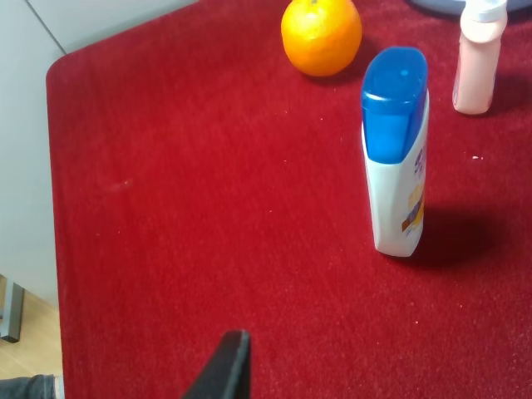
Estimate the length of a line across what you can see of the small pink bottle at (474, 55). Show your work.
Actual span ≈ 2.7 cm
Edges: (459, 54), (497, 58)
Span in pixels = sqrt((497 - 459)^2 + (58 - 54)^2) = 38 px
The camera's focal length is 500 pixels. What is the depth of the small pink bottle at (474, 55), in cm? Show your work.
Distance = focal length * actual span / span in pixels = 500 * 2.7 / 38 = 35.5 cm
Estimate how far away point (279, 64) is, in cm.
49.4
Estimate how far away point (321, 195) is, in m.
0.402
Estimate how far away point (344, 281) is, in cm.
36.0
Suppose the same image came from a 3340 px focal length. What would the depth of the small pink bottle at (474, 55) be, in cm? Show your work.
Distance = focal length * actual span / span in pixels = 3340 * 2.7 / 38 = 237.3 cm
